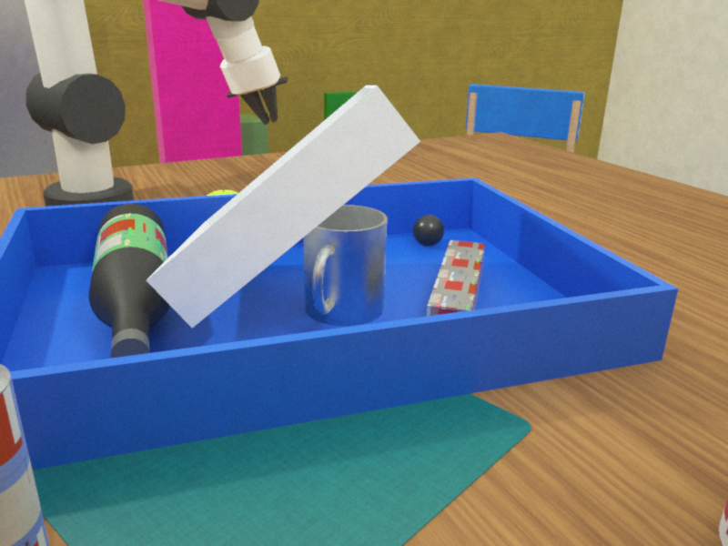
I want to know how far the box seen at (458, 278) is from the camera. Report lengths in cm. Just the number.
68.3

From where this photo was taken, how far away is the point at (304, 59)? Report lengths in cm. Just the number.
319.9

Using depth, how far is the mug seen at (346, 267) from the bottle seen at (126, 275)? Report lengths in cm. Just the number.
20.5

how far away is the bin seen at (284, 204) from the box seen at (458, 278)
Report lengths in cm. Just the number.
23.2

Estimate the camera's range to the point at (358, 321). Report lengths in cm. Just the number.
66.0

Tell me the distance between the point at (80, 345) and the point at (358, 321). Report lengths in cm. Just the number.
26.8

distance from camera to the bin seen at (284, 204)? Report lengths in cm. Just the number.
53.3

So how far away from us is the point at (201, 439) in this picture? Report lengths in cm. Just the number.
49.0

